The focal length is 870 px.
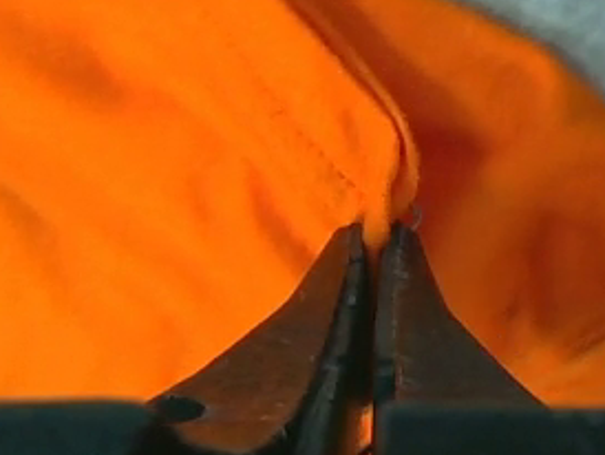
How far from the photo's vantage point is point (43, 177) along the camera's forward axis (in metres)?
0.204

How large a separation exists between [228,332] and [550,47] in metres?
0.102

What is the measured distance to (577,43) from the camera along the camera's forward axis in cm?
15.6

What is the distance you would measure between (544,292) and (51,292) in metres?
0.126

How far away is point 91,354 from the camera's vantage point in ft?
0.788

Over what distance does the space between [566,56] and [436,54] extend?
0.025 meters

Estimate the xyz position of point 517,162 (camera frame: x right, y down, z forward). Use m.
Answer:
(0.041, -0.012, 0.162)

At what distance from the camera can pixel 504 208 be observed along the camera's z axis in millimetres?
166

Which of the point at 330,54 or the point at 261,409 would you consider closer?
the point at 261,409

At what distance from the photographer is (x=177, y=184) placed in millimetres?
192

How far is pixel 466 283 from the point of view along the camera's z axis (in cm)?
17.4

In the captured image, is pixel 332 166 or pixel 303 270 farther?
pixel 303 270

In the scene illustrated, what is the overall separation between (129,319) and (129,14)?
0.084 meters

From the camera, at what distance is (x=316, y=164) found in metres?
0.170

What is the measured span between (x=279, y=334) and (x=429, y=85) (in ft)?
0.255

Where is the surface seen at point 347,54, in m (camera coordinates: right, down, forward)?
(0.008, -0.032, 0.160)

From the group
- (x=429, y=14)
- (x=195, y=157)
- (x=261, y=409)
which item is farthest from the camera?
(x=195, y=157)

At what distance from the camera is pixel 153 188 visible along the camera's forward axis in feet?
0.635

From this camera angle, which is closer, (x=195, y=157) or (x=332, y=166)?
(x=332, y=166)

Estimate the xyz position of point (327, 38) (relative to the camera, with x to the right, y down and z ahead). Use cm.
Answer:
(0.5, -3.5, 15.9)

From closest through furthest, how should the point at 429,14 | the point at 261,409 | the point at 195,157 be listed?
the point at 261,409 → the point at 429,14 → the point at 195,157

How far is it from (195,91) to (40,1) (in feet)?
0.122

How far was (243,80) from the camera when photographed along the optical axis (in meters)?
0.170
